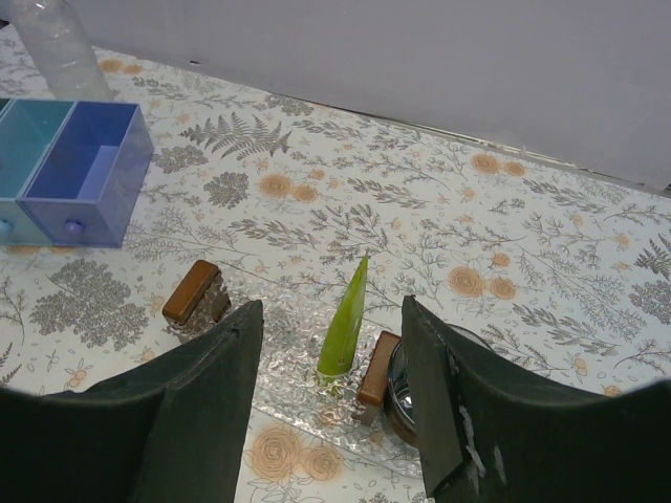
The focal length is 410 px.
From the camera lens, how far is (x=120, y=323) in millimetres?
411

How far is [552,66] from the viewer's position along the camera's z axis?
51.4 centimetres

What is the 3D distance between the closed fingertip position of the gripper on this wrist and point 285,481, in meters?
0.256

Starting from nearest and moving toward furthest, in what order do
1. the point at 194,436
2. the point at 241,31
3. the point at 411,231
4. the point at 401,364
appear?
1. the point at 194,436
2. the point at 401,364
3. the point at 411,231
4. the point at 241,31

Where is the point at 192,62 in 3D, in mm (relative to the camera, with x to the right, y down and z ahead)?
(-238, -322, 679)

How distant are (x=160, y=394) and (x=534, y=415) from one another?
55 mm

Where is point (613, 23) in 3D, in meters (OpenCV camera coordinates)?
(0.314, -0.263, 0.460)

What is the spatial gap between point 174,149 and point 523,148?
0.503m

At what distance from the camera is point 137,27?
26.03 inches

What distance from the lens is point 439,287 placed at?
45.3 centimetres

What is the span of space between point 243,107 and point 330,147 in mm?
156

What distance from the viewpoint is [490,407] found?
64 mm

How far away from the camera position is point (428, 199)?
1.730 feet

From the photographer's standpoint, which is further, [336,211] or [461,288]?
[336,211]

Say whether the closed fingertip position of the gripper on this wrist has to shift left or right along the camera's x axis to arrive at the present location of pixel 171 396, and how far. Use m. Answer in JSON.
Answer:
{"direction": "left", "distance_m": 0.026}

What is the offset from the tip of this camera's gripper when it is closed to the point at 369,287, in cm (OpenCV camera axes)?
(3.8, 1.5, 30.0)

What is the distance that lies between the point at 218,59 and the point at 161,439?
708 millimetres

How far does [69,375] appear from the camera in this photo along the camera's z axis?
379mm

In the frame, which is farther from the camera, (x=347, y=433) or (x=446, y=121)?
(x=446, y=121)

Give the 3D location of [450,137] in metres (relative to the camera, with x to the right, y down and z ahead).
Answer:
(0.167, -0.173, 0.601)

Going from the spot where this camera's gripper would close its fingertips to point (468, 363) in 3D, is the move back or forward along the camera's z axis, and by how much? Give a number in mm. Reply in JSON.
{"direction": "back", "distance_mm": 61}

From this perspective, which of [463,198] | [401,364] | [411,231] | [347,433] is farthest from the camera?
[463,198]

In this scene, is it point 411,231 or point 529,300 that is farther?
point 411,231

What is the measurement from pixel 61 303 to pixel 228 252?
17.6 cm

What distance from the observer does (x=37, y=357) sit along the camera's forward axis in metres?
0.387

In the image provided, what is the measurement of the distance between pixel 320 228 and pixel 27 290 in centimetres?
31.9

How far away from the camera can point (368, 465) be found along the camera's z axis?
34.8 centimetres
